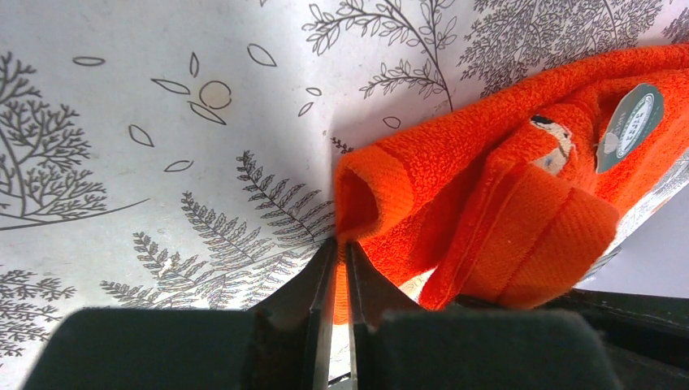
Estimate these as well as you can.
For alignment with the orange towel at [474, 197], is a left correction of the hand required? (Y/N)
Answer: N
